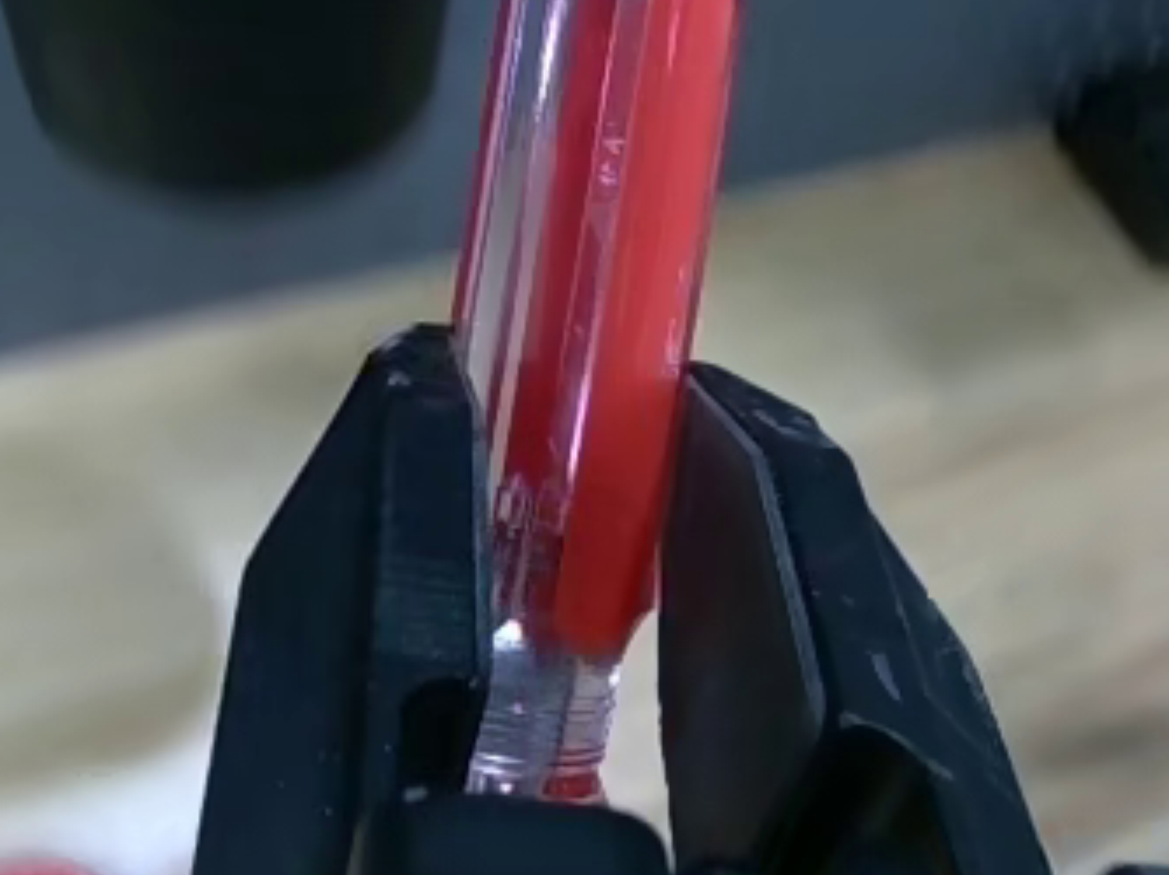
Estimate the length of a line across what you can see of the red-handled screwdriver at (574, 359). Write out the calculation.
Physical size ≈ 2.0 cm
Endpoints: (461, 342), (679, 376)
Apparent size = √((679 − 461)² + (376 − 342)²) = 221 px
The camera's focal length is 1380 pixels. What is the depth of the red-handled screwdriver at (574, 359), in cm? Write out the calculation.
Distance = focal length × physical size / apparent size = 1380 × 2.0 / 221 = 12.5 cm
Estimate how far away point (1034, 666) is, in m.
0.407
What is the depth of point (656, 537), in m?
0.122
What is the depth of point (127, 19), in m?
0.177
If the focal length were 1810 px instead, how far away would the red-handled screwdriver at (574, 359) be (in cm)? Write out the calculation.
Distance = focal length × physical size / apparent size = 1810 × 2.0 / 221 = 16.4 cm
